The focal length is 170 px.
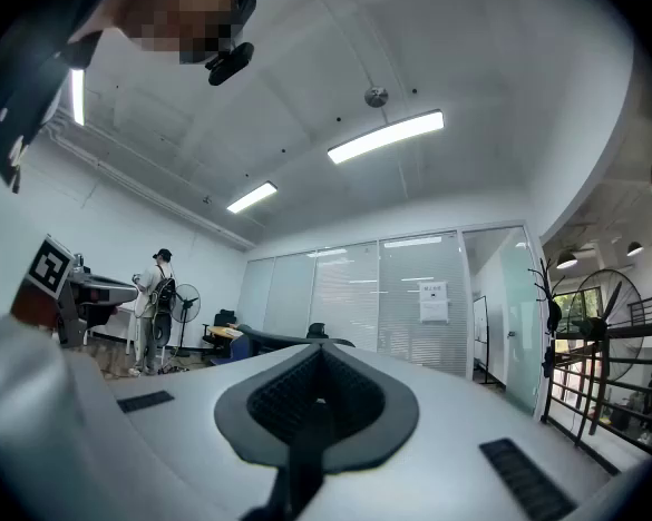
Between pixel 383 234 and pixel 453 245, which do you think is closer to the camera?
pixel 453 245

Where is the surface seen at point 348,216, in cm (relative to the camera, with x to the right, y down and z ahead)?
(36.5, -72.3, 270.2)

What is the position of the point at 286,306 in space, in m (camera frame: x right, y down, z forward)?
(-0.653, 0.773, 2.713)

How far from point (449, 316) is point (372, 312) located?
894 millimetres

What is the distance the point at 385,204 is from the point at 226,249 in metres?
3.398

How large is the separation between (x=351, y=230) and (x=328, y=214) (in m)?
0.633

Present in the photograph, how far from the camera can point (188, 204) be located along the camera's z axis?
9.710 feet

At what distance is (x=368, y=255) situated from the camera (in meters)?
2.303

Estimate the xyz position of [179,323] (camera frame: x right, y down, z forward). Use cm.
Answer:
(-274.6, 116.7, 245.0)

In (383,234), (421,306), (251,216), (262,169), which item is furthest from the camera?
(251,216)

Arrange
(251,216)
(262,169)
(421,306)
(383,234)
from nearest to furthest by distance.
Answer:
(421,306), (383,234), (262,169), (251,216)

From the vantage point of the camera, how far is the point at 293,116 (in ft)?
6.387

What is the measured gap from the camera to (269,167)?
8.947ft

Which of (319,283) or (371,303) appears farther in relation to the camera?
(319,283)

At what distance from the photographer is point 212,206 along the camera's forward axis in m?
3.319

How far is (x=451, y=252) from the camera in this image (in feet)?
5.681

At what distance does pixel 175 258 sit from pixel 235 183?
6.285ft

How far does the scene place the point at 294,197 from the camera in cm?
321.7

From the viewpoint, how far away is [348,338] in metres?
2.036

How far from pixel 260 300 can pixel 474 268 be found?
3416 millimetres

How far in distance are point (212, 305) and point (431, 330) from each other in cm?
378.9

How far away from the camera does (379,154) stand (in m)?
2.231

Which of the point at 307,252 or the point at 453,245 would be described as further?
the point at 307,252
